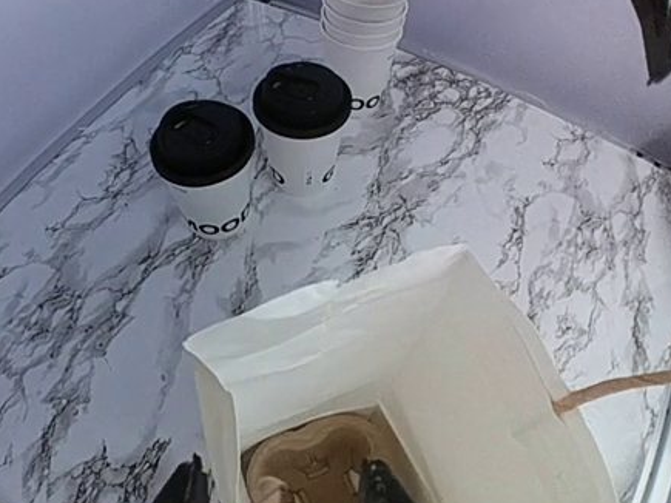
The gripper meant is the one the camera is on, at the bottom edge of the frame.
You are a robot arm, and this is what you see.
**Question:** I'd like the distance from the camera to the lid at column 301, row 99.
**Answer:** About 0.444 m

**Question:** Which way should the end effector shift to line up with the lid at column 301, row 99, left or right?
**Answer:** Right

